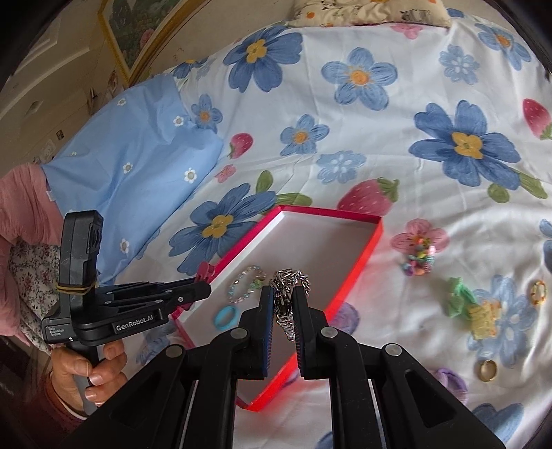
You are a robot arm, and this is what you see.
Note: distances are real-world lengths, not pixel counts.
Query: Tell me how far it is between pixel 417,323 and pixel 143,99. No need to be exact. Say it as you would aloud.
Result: Forty-three inches.
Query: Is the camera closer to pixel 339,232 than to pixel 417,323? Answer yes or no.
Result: No.
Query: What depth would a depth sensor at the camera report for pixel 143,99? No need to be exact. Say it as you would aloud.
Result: Twenty-five inches.
